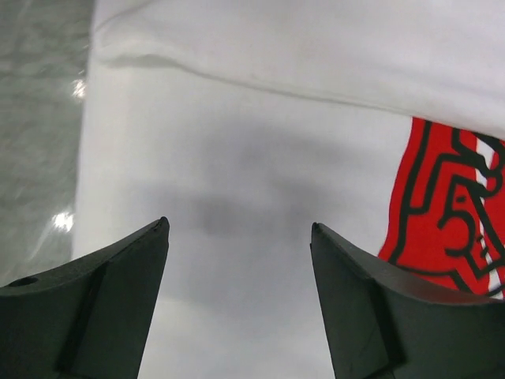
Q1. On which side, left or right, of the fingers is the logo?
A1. Going by the photo, right.

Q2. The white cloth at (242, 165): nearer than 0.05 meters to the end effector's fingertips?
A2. no

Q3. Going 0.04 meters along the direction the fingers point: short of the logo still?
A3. yes

